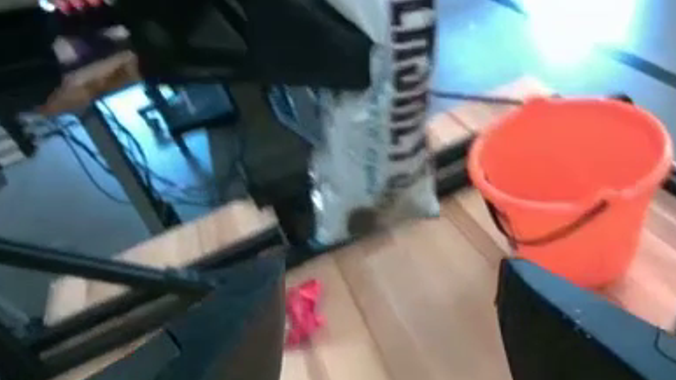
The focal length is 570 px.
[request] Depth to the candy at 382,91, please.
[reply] The candy at 382,91 sits about 10.8 cm away.
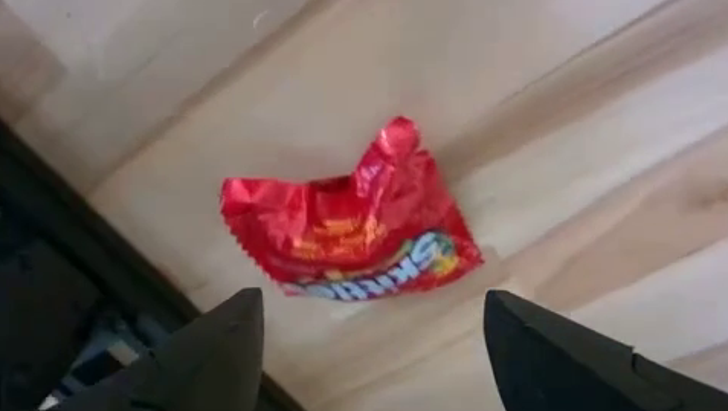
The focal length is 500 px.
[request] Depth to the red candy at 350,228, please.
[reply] The red candy at 350,228 sits about 15.3 cm away.
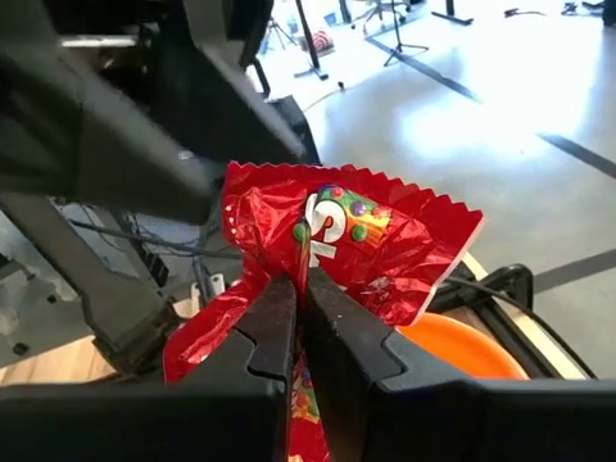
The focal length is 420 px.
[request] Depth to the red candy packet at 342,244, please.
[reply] The red candy packet at 342,244 sits about 10.9 cm away.
